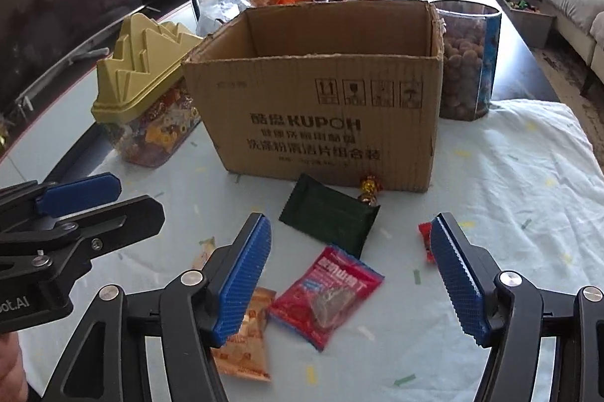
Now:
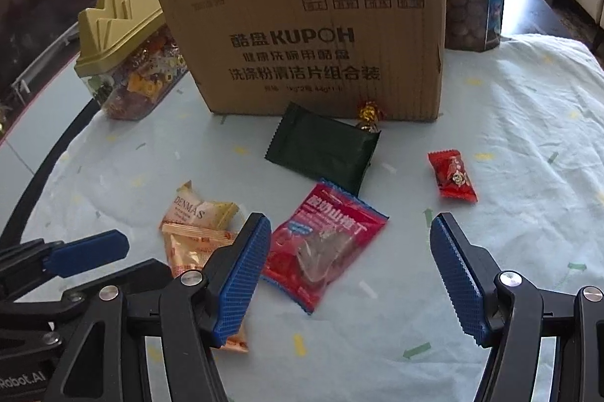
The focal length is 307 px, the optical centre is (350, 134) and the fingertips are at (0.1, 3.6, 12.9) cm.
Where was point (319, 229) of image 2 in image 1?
[328, 286]
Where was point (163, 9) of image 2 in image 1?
[181, 69]
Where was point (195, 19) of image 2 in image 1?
[218, 95]
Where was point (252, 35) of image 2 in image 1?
[270, 116]
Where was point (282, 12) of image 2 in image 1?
[299, 101]
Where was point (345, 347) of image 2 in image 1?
[348, 377]
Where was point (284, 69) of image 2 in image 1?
[297, 145]
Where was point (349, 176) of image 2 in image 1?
[353, 243]
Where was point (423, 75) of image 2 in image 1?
[418, 159]
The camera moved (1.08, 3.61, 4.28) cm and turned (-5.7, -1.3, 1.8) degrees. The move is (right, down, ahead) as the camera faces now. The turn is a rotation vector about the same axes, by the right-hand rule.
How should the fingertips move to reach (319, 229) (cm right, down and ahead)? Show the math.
In image 1: (328, 286)
Lens distortion: too large to triangulate
Estimated depth ≈ 18.3 cm
Right of the camera ≈ -1.9 cm
Down from the camera ≈ 5.9 cm
From the fingertips = (right, down, depth) - fingertips = (-1.9, 5.9, 18.3) - (0.1, 3.6, 12.9) = (-2.0, 2.3, 5.4) cm
Between the fingers? no
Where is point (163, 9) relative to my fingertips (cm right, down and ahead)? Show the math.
In image 1: (181, 69)
Lens distortion: too large to triangulate
Estimated depth ≈ 21.1 cm
Right of the camera ≈ -16.1 cm
Down from the camera ≈ -10.7 cm
From the fingertips = (right, down, depth) - fingertips = (-16.1, -10.7, 21.1) - (0.1, 3.6, 12.9) = (-16.2, -14.3, 8.2) cm
Between the fingers? no
